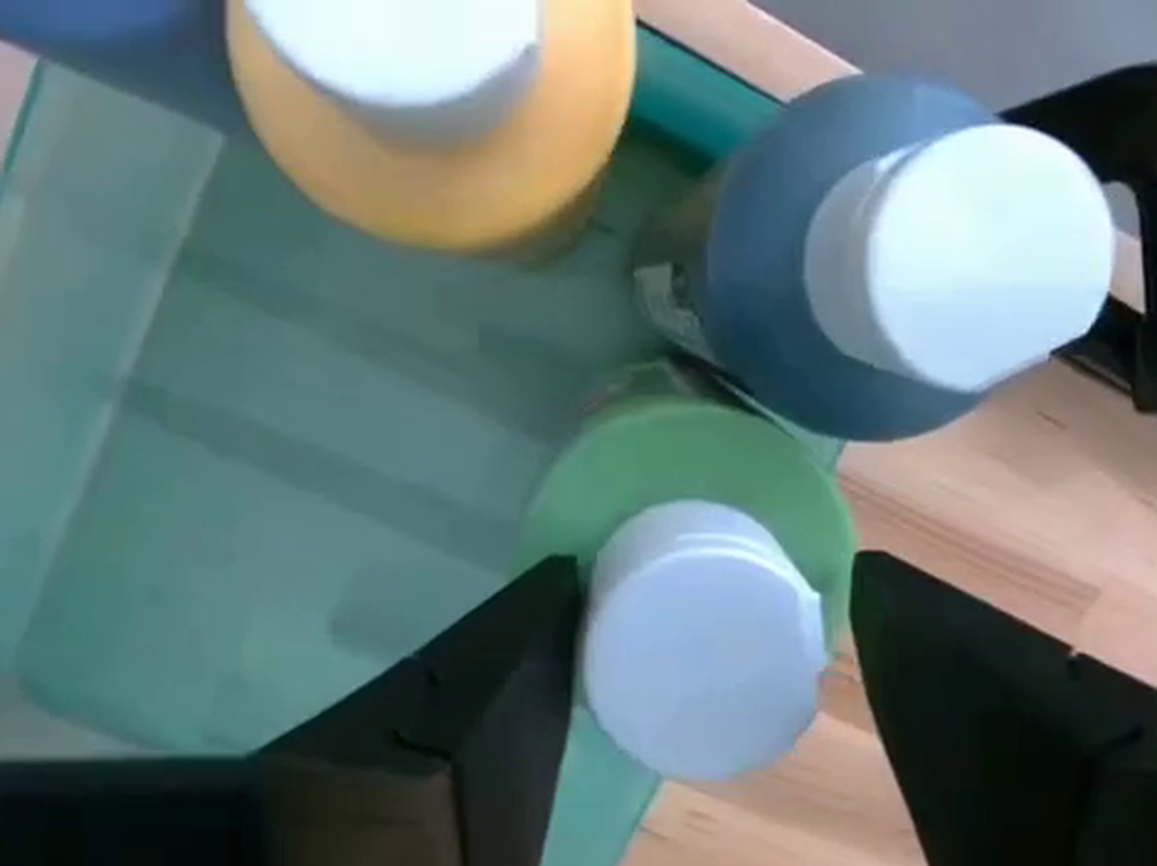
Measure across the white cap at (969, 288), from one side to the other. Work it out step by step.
Physical span: about 2.2 cm
Opposite edges: (924, 145), (999, 380)
Span in the image = sqrt((999 - 924)^2 + (380 - 145)^2) = 247 px
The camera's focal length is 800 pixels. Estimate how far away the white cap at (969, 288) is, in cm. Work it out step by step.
Distance = focal length * physical span / span in the image = 800 * 2.2 / 247 = 7.1 cm
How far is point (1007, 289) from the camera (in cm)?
7.1
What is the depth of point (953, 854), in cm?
7.8
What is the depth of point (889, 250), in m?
0.07
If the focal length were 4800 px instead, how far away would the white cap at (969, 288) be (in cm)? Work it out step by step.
Distance = focal length * physical span / span in the image = 4800 * 2.2 / 247 = 42.8 cm
